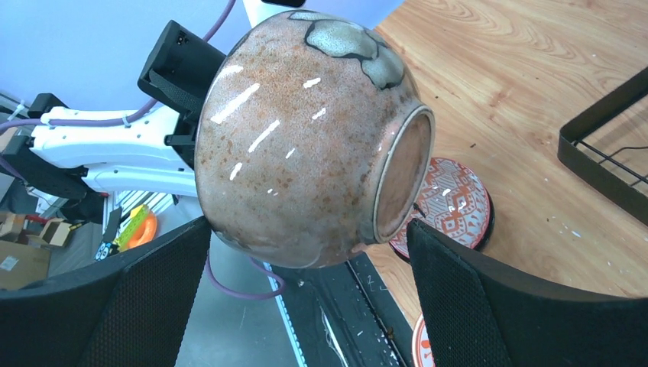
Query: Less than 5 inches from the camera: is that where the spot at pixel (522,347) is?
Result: Yes.
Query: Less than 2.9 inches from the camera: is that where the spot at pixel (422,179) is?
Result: No.
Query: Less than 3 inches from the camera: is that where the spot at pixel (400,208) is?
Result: No.
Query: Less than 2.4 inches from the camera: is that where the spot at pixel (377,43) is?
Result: No.
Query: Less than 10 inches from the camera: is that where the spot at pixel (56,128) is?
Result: No.
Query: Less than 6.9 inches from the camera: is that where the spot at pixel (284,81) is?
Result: Yes.
